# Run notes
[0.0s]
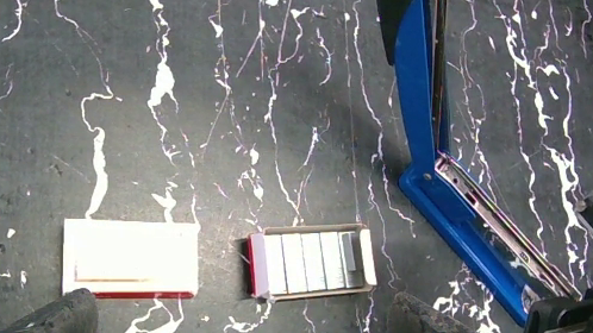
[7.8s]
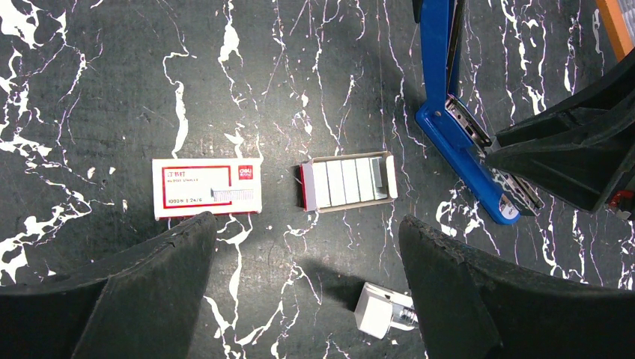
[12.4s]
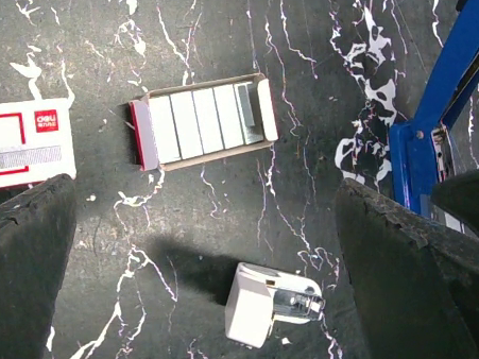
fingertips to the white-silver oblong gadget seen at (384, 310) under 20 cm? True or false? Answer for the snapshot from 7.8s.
true
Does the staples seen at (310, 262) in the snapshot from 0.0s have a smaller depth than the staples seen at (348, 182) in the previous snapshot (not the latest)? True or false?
false
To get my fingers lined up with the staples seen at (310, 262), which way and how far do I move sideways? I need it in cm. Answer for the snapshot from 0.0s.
right by 3.9 cm
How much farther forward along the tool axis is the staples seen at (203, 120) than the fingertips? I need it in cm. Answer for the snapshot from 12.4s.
8.4 cm
